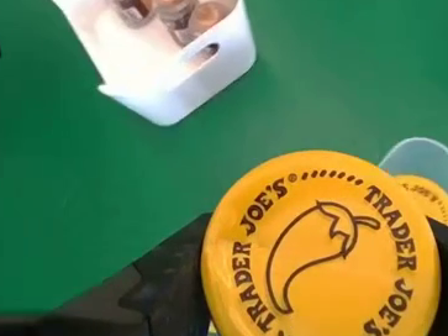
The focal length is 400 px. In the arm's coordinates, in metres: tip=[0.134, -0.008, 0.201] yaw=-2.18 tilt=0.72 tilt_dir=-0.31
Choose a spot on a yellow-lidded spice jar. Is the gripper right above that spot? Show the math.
Yellow-lidded spice jar: at (320, 264)
Spot straight below the gripper: (317, 231)
Offset right in the image: about 0.005 m
Offset up in the image: about -0.010 m
Image right, in the arm's axes = (cos(yaw), sin(yaw)) = (cos(-2.18), sin(-2.18)) = (-0.572, -0.820)
Image up, in the arm's axes = (-sin(yaw), cos(yaw)) = (0.820, -0.572)
Move = offset right * image right + offset up * image up = 0.005 * (-0.572, -0.820) + (-0.010) * (0.820, -0.572) = (-0.011, 0.002) m
Target = tip + move = (0.134, -0.008) + (-0.011, 0.002) = (0.123, -0.006) m
Distance to move = sqrt((-0.011)^2 + 0.002^2) = 0.011 m
Lined up (within 0.02 m)? 0.011 < 0.02, so yes
